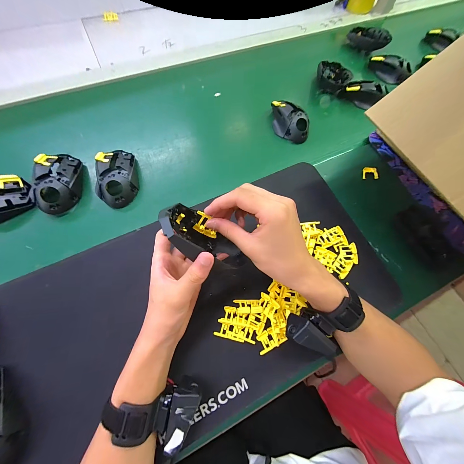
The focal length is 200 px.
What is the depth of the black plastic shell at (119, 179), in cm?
36.1
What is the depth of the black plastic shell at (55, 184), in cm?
34.9
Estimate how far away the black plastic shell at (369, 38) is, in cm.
55.8
